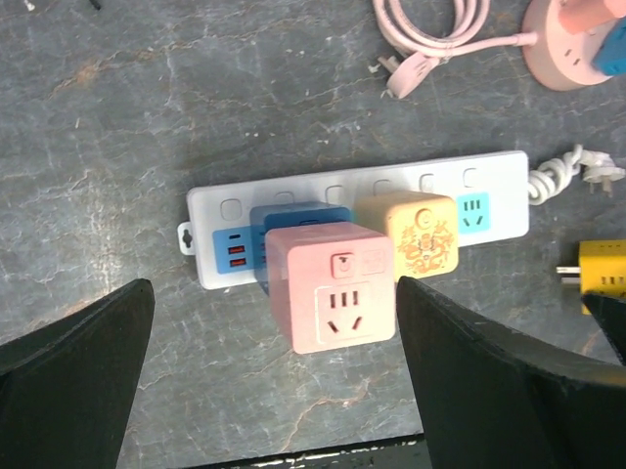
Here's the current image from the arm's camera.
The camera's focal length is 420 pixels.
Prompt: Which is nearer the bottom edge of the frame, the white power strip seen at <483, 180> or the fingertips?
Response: the fingertips

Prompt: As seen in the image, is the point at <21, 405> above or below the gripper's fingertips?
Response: below

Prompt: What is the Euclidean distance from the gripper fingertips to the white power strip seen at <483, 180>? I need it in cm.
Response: around 29.1 centimetres

